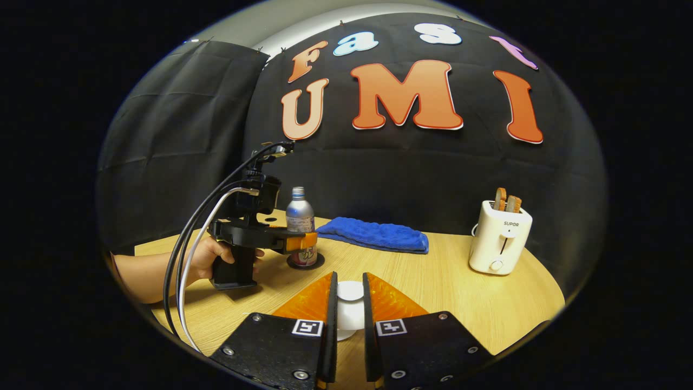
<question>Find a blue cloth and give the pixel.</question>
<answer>373,233</answer>
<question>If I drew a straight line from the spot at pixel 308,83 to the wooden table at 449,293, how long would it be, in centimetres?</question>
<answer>101.1 cm</answer>
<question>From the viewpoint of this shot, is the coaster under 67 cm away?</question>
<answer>Yes</answer>
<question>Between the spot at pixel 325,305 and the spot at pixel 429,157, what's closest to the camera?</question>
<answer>The spot at pixel 325,305</answer>
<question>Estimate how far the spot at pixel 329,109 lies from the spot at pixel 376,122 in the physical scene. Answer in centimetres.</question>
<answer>21.7 cm</answer>
